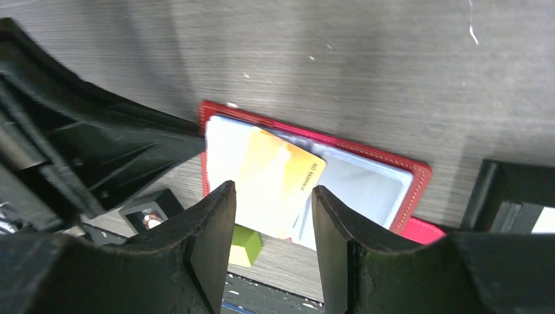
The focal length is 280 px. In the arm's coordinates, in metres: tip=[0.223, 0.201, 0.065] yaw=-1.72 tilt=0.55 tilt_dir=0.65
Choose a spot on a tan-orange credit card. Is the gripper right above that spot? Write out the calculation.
Tan-orange credit card: pixel (280, 173)
Where the gripper would land: (302, 152)
Error right in the picture ~ -0.015 m
Error up in the picture ~ -0.018 m
Picture right, in the arm's axes = (cos(yaw), sin(yaw)) = (cos(-1.72), sin(-1.72)) = (-0.149, -0.989)
Picture up, in the arm's axes = (-sin(yaw), cos(yaw)) = (0.989, -0.149)
Move = error right * picture right + error up * picture up = -0.015 * (-0.149, -0.989) + (-0.018) * (0.989, -0.149) = (-0.016, 0.018) m
Goal = tip + move = (0.223, 0.201) + (-0.016, 0.018) = (0.207, 0.219) m
Distance to move = sqrt((-0.016)**2 + 0.018**2) = 0.024 m
Lined up (within 0.02 m)? 0.024 >= 0.02, so no
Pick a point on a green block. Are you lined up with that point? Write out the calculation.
Green block: pixel (245, 250)
Where the gripper would land: (302, 152)
Error right in the picture ~ -0.041 m
Error up in the picture ~ -0.095 m
Picture right, in the arm's axes = (cos(yaw), sin(yaw)) = (cos(-1.72), sin(-1.72)) = (-0.149, -0.989)
Picture up, in the arm's axes = (-sin(yaw), cos(yaw)) = (0.989, -0.149)
Move = error right * picture right + error up * picture up = -0.041 * (-0.149, -0.989) + (-0.095) * (0.989, -0.149) = (-0.088, 0.055) m
Goal = tip + move = (0.223, 0.201) + (-0.088, 0.055) = (0.135, 0.256) m
Distance to move = sqrt((-0.088)**2 + 0.055**2) = 0.104 m
Lined up (within 0.02 m)? 0.104 >= 0.02, so no
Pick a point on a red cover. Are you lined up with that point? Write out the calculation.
Red cover: pixel (211, 108)
Where the gripper would land: (302, 152)
Error right in the picture ~ -0.073 m
Error up in the picture ~ 0.019 m
Picture right, in the arm's axes = (cos(yaw), sin(yaw)) = (cos(-1.72), sin(-1.72)) = (-0.149, -0.989)
Picture up, in the arm's axes = (-sin(yaw), cos(yaw)) = (0.989, -0.149)
Move = error right * picture right + error up * picture up = -0.073 * (-0.149, -0.989) + 0.019 * (0.989, -0.149) = (0.030, 0.069) m
Goal = tip + move = (0.223, 0.201) + (0.030, 0.069) = (0.253, 0.270) m
Distance to move = sqrt(0.030**2 + 0.069**2) = 0.075 m
Lined up (within 0.02 m)? 0.075 >= 0.02, so no
